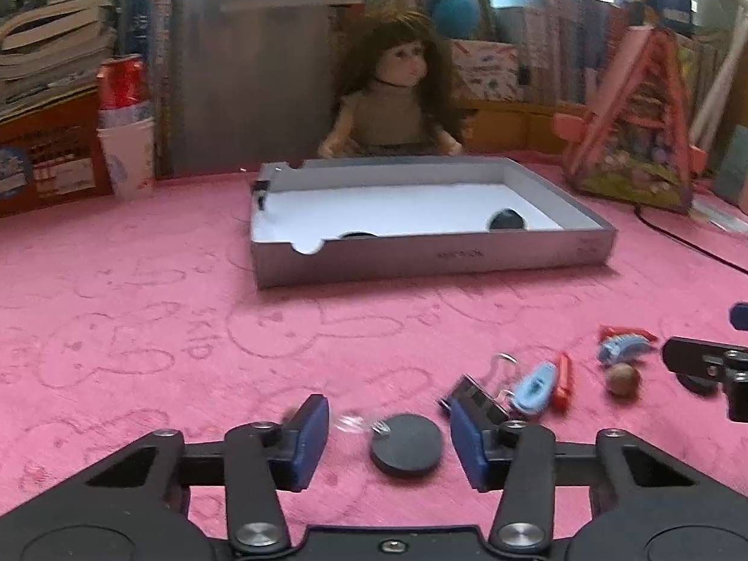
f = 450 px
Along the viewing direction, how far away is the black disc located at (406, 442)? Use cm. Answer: 19 cm
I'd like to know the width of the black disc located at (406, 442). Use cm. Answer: 3 cm
